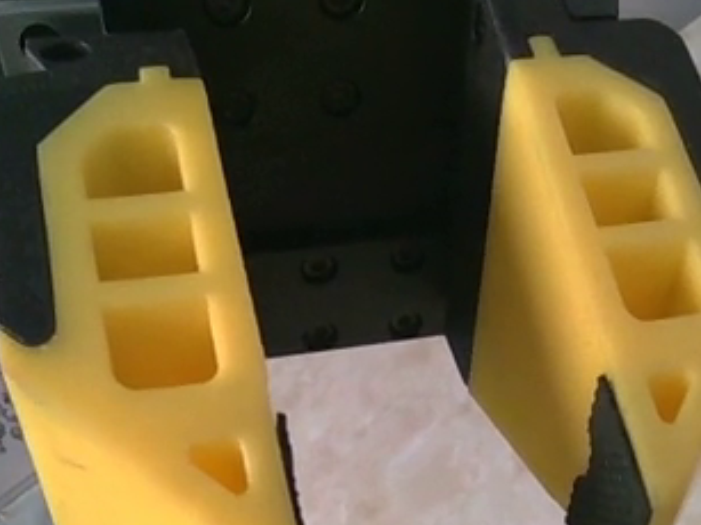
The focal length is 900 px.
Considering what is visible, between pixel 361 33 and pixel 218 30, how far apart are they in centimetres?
2.1

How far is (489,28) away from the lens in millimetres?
126

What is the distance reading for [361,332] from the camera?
0.164 metres

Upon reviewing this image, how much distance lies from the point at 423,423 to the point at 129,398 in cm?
46.8

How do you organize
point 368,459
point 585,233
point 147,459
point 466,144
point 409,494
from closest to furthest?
point 147,459, point 585,233, point 466,144, point 409,494, point 368,459

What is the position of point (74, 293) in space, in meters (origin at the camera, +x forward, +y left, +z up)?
(0.093, 0.028, -0.003)

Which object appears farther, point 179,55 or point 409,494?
point 409,494

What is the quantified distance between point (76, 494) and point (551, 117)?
0.072m

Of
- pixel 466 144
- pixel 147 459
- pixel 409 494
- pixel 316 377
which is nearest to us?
pixel 147 459

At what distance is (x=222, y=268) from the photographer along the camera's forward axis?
97 millimetres

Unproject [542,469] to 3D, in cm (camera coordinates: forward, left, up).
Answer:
(11.8, -2.6, -2.8)

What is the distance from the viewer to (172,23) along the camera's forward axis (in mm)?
129

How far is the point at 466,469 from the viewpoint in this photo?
0.488 metres

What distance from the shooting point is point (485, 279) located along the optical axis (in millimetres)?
136

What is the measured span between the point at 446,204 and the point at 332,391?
48.6 centimetres

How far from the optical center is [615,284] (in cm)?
10.1

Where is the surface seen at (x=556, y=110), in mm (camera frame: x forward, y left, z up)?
(116, -26, 19)

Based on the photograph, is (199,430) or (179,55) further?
(179,55)

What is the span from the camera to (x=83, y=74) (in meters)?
0.113

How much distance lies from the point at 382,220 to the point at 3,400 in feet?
2.362

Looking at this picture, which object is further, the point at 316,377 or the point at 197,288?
the point at 316,377

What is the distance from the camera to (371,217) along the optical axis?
0.504ft
